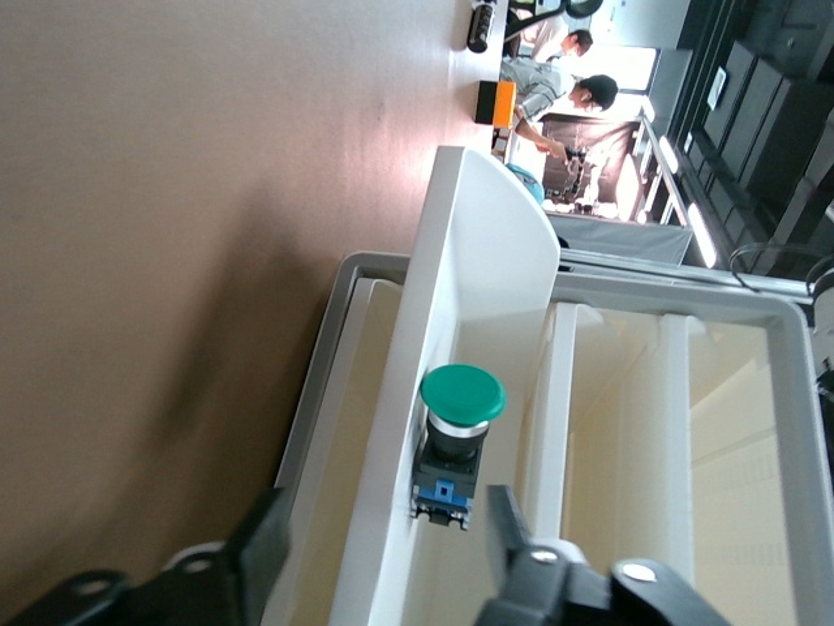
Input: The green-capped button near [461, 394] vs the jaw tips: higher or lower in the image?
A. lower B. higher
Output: B. higher
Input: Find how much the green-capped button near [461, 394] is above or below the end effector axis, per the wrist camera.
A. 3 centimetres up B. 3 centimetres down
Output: A. 3 centimetres up
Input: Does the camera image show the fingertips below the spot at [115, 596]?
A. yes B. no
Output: B. no
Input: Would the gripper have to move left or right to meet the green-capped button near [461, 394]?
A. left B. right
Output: B. right
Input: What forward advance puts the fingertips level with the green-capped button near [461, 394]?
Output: 2 centimetres
